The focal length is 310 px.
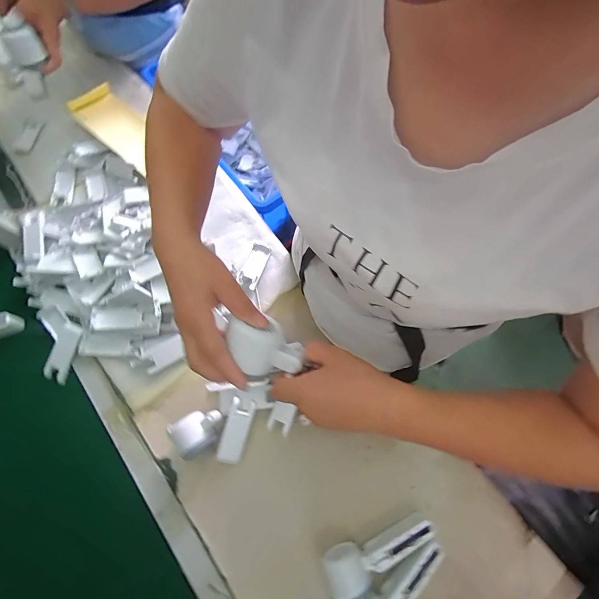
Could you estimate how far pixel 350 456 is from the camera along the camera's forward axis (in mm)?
500

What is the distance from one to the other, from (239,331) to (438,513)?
0.440 meters

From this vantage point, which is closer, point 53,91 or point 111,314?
point 111,314

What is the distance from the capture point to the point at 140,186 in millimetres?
650

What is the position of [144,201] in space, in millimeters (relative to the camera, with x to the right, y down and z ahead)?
(-317, -200, 635)

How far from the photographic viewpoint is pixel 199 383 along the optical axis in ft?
1.802

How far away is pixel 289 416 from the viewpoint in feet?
1.660

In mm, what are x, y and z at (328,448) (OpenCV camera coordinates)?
(47, 243, 508)

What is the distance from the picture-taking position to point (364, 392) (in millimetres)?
265

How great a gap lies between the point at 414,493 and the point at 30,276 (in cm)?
76.8

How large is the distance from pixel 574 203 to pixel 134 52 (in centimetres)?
99.5

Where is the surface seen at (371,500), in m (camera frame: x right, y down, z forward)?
(0.111, 0.309, 0.477)

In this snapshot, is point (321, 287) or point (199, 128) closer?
point (199, 128)

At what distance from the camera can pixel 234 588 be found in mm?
448

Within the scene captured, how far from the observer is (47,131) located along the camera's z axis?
753 mm

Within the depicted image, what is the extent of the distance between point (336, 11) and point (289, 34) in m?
0.039

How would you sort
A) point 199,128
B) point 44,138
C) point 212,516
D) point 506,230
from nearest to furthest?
point 506,230
point 199,128
point 212,516
point 44,138

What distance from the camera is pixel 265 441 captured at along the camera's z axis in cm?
51.6

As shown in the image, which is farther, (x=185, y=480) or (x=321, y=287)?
(x=185, y=480)

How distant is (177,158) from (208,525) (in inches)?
20.35

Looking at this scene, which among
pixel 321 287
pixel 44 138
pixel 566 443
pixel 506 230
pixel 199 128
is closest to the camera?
pixel 506 230

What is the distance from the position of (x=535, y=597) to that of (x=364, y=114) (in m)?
0.664

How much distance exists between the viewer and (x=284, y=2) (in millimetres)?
198
